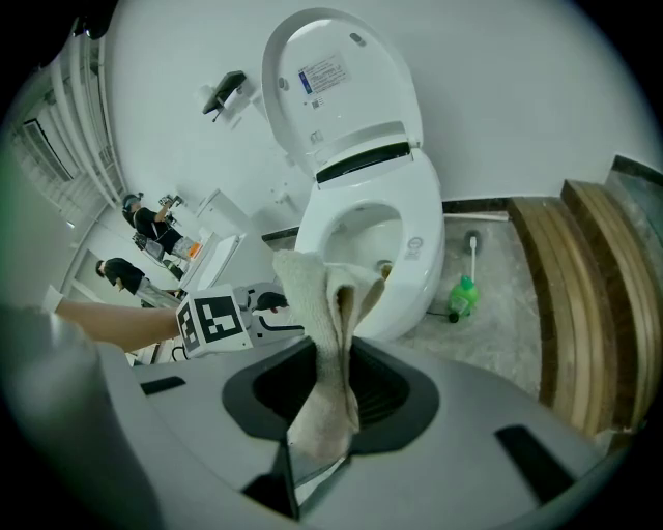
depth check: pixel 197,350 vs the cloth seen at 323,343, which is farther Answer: Pixel 197,350 is the more distant one.
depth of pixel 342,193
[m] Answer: The depth is 0.447 m.
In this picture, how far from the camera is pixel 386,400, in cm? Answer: Somewhere near 6.2 cm.
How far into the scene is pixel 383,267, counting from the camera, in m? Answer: Around 0.595 m.
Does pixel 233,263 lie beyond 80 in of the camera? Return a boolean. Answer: False
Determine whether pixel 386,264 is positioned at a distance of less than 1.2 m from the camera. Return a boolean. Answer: True
